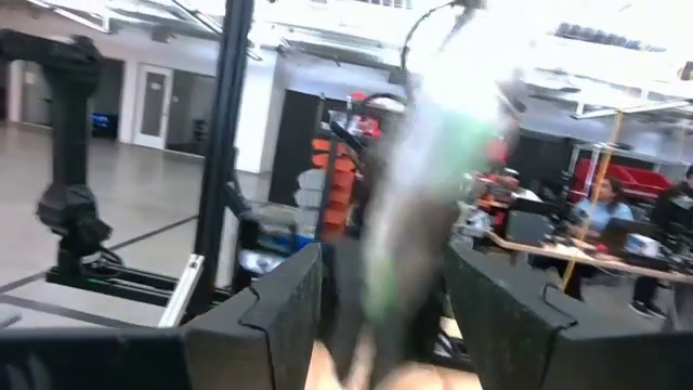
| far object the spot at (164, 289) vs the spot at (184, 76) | the spot at (184, 76) |
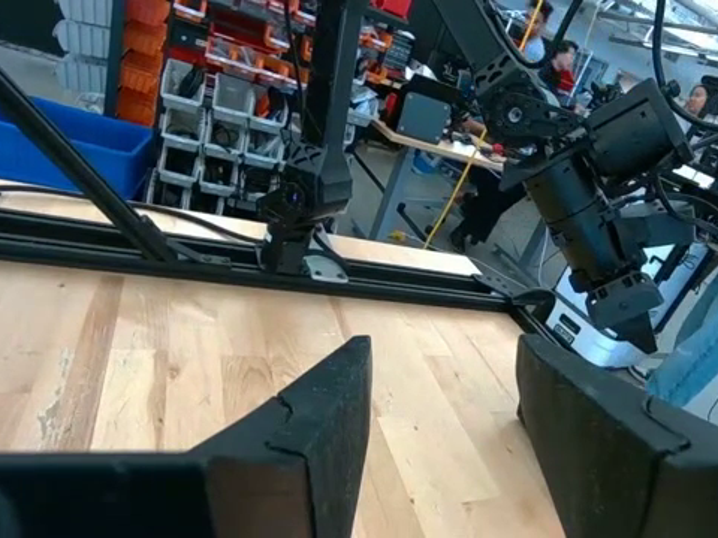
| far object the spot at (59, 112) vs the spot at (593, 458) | the spot at (59, 112) |
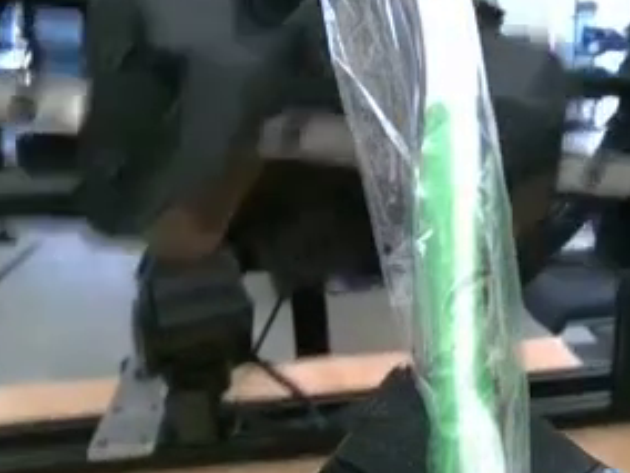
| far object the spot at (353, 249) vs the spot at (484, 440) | the spot at (353, 249) |
